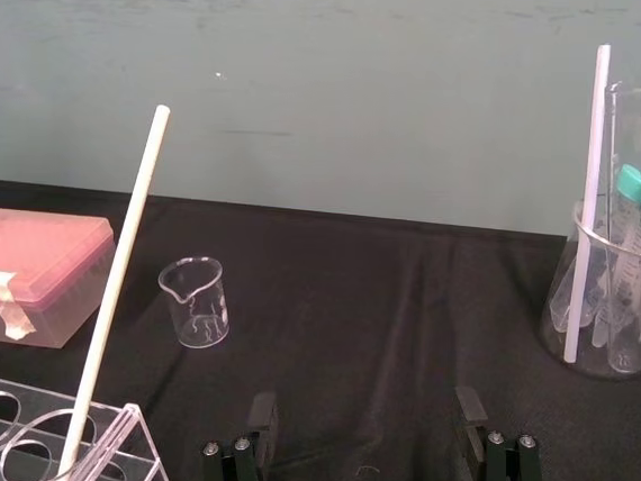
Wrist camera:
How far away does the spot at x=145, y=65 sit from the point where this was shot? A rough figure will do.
Roughly 70 cm from the viewpoint.

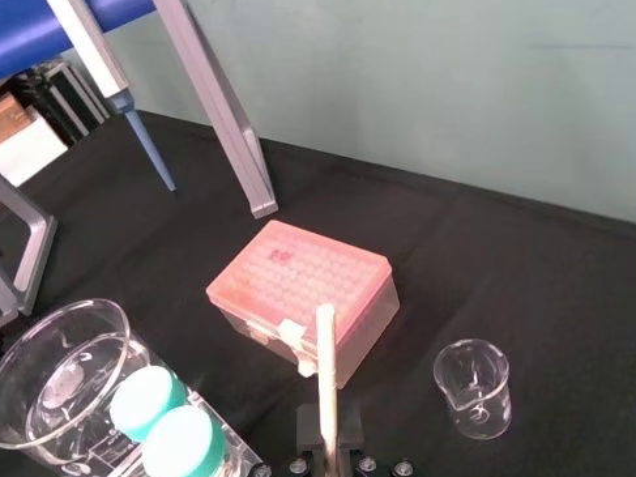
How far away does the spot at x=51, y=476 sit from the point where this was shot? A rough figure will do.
Roughly 37 cm from the viewpoint.

